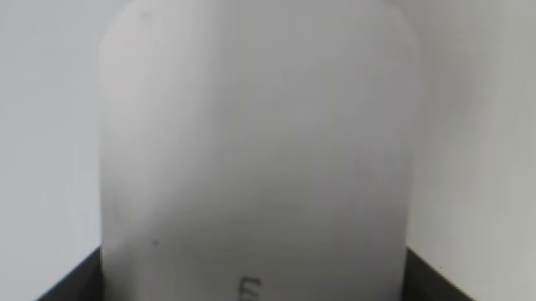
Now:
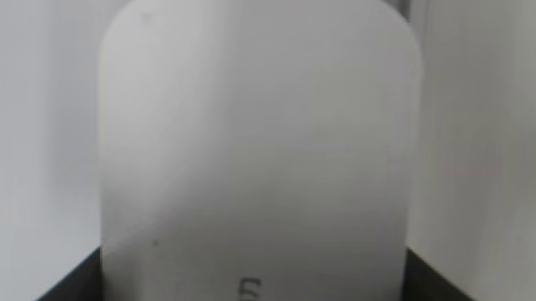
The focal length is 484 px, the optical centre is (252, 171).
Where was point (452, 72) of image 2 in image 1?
out of view
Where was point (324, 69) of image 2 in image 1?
out of view
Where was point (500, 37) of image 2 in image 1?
out of view
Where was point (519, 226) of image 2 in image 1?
[437, 25]
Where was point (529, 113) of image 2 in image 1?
out of view
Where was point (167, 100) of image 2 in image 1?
out of view
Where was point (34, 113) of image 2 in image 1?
out of view
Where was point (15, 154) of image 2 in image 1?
out of view
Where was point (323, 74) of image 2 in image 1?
out of view
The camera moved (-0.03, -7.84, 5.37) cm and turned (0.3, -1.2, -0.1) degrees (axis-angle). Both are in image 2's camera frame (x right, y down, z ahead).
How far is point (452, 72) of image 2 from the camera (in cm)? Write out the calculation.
Same point in image 1: out of view, so can't triangulate
Depth by eye ≈ 14.6 cm
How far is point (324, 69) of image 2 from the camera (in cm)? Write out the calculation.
Same point in image 1: out of view, so can't triangulate
Depth by eye ≈ 8.8 cm
